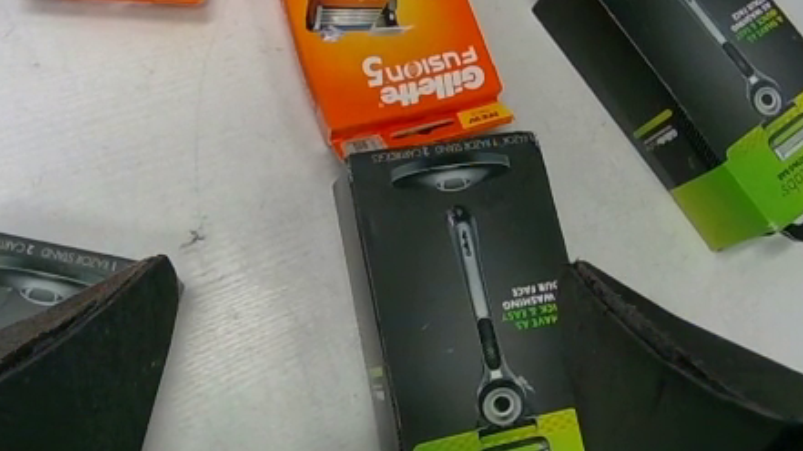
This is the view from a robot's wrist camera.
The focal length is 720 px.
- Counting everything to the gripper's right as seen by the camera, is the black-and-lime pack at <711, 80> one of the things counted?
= yes
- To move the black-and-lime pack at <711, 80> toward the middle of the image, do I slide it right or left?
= left
